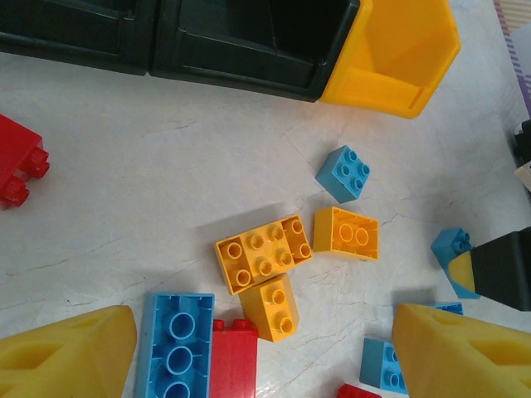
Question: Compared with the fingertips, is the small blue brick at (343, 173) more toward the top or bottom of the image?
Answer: Top

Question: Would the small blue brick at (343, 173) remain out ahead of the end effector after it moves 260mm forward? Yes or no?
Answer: No

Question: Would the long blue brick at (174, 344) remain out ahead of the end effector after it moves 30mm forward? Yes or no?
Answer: Yes

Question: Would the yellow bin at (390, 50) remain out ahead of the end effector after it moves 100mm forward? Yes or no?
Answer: Yes

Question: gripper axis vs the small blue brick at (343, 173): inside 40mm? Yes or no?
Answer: No

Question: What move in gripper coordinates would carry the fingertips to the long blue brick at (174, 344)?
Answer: 44mm left, 63mm down and 46mm forward

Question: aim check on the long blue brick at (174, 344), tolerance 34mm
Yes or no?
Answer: No

